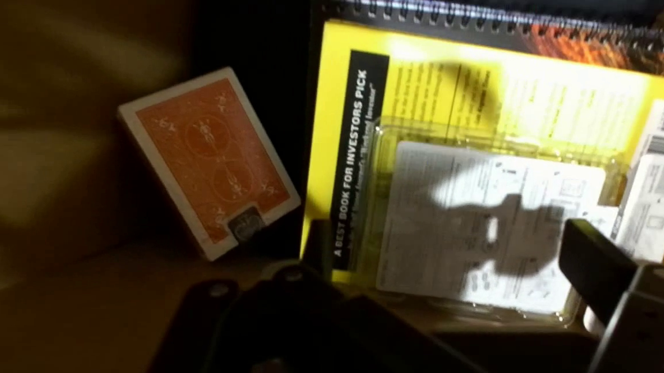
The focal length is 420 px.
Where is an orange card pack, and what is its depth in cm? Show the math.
Location: (216, 159)
Opposite edges: (171, 87), (258, 231)
Apparent span = √((258 - 171)² + (231 - 87)²) = 168 px
True span ≈ 9.7 cm
Distance from the camera = focal length × true span / apparent span = 420 × 9.7 / 168 = 24.2 cm
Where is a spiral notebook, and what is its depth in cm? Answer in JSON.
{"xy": [610, 43], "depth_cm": 22.8}
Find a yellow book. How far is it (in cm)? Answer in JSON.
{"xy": [431, 95], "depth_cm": 22.6}
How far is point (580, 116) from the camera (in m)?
0.225
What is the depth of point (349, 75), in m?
0.225
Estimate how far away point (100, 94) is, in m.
0.223
